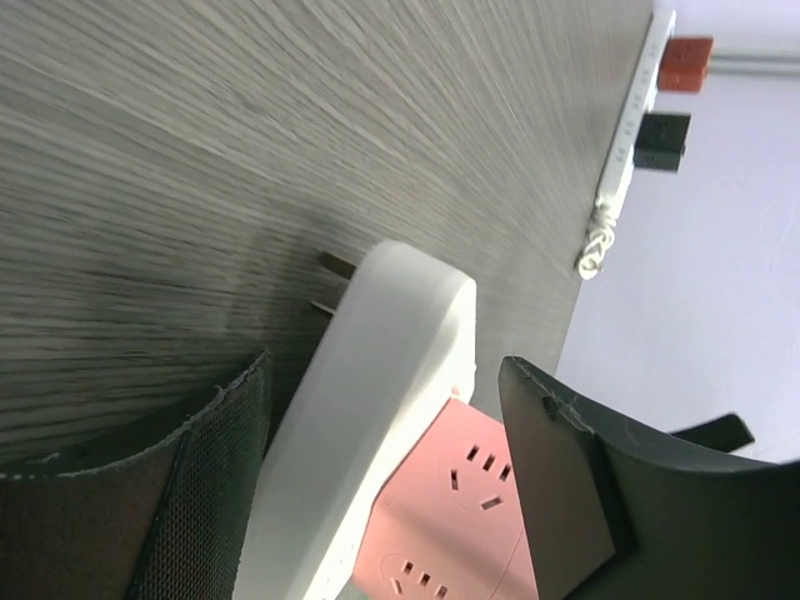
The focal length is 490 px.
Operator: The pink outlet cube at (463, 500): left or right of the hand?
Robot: Right.
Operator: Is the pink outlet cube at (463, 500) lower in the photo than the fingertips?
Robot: Yes.
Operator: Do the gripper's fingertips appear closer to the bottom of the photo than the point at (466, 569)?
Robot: No.
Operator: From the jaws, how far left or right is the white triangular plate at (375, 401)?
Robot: Left: 4 mm.
